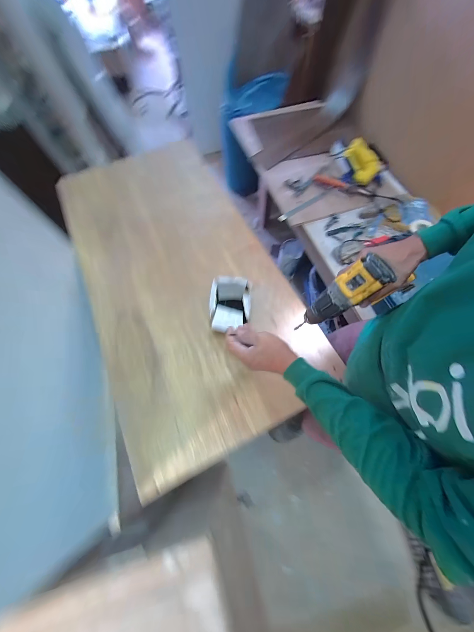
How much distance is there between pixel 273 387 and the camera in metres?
0.587

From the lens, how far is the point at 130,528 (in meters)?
0.609

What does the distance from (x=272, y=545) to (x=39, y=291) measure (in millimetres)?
1521

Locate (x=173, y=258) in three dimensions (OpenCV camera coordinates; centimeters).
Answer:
(-23.2, -21.2, 78.8)

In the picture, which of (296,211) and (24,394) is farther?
(296,211)

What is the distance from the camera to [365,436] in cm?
29.6

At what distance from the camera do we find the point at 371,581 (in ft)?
3.204

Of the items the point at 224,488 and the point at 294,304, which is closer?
the point at 294,304

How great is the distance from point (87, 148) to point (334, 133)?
144.1cm

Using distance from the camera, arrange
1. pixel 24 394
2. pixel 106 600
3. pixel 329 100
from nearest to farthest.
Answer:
pixel 106 600 < pixel 24 394 < pixel 329 100

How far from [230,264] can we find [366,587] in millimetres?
1552

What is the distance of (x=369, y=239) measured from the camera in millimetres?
1014

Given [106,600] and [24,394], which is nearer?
[106,600]

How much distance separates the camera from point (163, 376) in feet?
2.018

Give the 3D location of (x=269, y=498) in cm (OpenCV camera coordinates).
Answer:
(16.6, 93.8, 110.5)

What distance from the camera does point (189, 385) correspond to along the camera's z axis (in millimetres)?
602

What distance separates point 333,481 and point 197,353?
1073 millimetres

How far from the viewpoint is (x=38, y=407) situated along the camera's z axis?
30.69 inches

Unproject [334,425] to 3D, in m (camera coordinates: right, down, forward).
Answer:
(0.142, 0.159, 0.314)

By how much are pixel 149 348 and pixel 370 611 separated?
4.954ft

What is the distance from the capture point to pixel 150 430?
1.823 feet

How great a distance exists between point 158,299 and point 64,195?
608 millimetres

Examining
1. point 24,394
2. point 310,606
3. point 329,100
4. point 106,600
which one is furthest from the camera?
point 329,100
